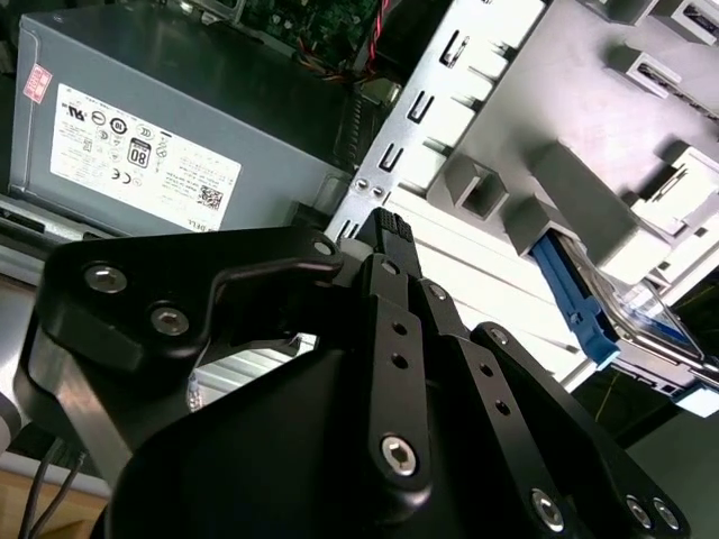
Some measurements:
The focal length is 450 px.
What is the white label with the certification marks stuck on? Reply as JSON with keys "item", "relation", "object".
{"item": "white label", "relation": "on", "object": "grey metal box"}
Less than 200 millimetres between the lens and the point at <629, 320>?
no
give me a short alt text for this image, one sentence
A black robotic hand reaches in near an open computer chassis with a labelled grey metal box and a blue-edged part.
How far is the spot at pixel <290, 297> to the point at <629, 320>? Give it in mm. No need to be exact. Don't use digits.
two hundred forty-two millimetres
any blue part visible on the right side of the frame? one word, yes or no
yes
